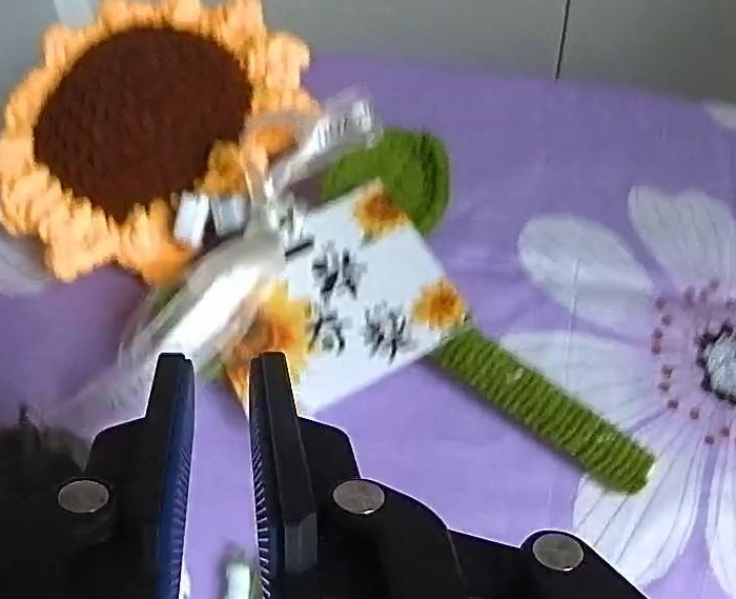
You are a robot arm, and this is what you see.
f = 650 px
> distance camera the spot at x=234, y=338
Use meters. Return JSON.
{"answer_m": 0.276}
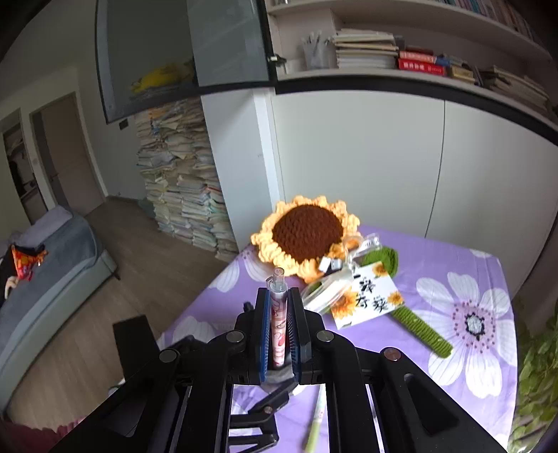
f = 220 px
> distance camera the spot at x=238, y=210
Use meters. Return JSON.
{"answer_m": 0.872}
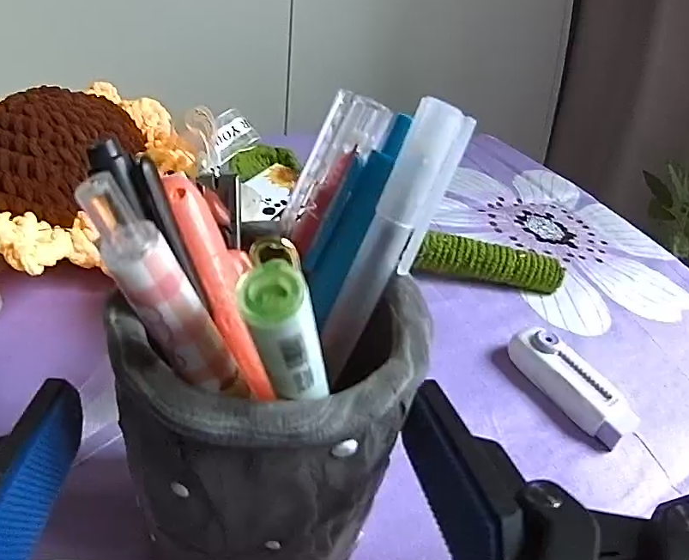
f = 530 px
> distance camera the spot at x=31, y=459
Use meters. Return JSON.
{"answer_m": 0.078}
